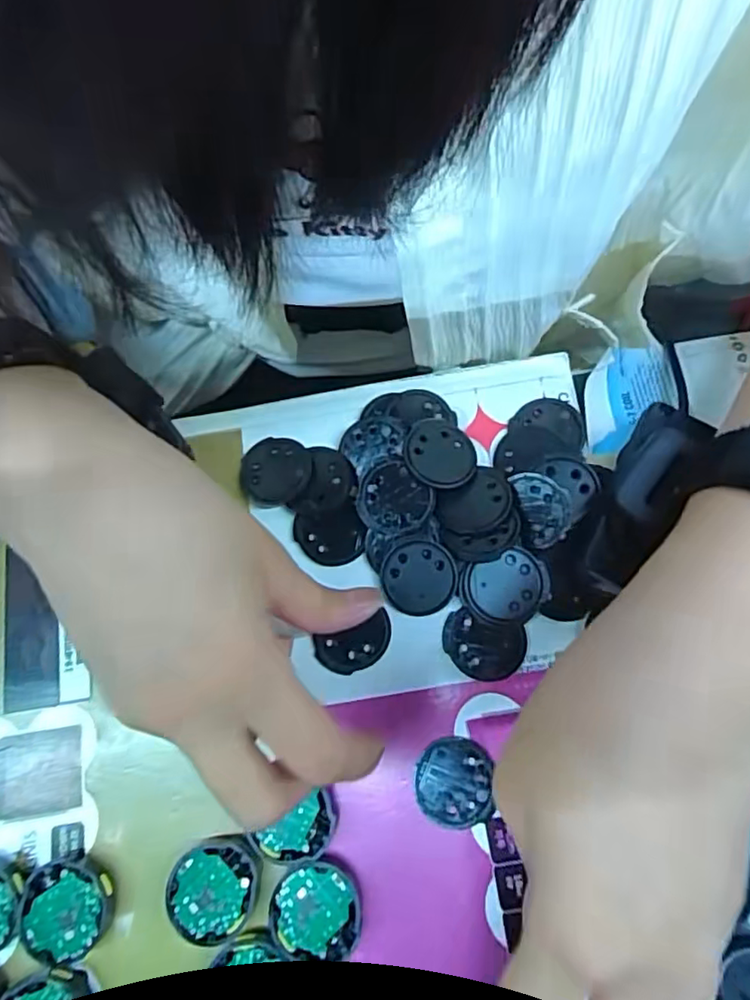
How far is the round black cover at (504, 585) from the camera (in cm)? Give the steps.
Edges: (459, 585), (549, 585)
Actual size ~ 3.4 cm
Apparent size = 549 - 459 = 90 px
Focal length ~ 600 px
Depth = focal length * actual size / apparent size = 600 * 3.4 / 90 = 22.7 cm
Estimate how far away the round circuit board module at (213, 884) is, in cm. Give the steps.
Edges: (213, 837), (213, 947)
Actual size ~ 3.8 cm
Apparent size = 947 - 837 = 110 px
Depth = focal length * actual size / apparent size = 600 * 3.8 / 110 = 20.7 cm
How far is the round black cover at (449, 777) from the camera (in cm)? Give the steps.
Edges: (454, 736), (454, 829)
Actual size ~ 3.4 cm
Apparent size = 829 - 736 = 93 px
Depth = focal length * actual size / apparent size = 600 * 3.4 / 93 = 21.9 cm
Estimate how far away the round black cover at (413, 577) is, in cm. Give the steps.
Edges: (418, 538), (418, 617)
Actual size ~ 3.1 cm
Apparent size = 617 - 538 = 79 px
Depth = focal length * actual size / apparent size = 600 * 3.1 / 79 = 23.5 cm
